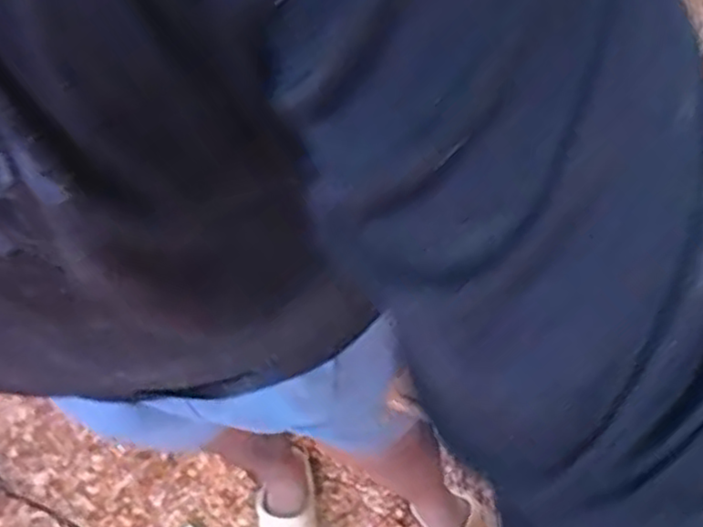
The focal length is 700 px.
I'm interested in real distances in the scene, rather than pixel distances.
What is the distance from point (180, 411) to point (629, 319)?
1.603 ft

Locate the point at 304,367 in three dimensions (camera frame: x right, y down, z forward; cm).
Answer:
(-3.6, 8.7, 58.1)

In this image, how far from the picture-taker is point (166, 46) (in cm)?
17.5

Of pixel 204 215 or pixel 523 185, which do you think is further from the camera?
pixel 204 215

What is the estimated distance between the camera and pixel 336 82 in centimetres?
15.7

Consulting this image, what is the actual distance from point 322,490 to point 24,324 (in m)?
1.059

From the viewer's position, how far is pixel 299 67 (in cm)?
16.0

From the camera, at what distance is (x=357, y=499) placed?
1.272 meters

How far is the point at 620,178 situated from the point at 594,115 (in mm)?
18

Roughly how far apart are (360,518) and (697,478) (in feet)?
3.787

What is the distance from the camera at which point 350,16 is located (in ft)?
0.486

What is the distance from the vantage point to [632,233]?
15.4 centimetres

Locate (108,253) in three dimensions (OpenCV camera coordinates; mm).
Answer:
(-76, -2, 244)

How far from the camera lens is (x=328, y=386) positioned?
0.605m

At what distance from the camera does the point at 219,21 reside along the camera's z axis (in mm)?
164

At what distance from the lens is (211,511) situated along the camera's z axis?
128.2cm

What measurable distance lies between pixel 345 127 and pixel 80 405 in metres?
0.505

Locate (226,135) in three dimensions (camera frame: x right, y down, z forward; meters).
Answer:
(-0.032, -0.034, 0.206)
